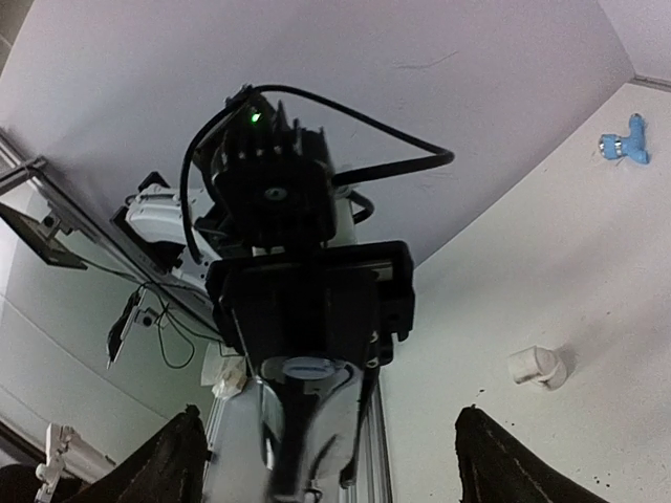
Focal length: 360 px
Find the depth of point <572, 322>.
About 35 centimeters

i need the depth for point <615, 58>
About 48 centimeters

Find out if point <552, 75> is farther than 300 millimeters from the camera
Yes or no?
Yes

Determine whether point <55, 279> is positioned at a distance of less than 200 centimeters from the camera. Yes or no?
Yes

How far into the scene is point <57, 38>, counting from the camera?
About 48 centimeters

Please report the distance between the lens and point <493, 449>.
About 7 centimeters

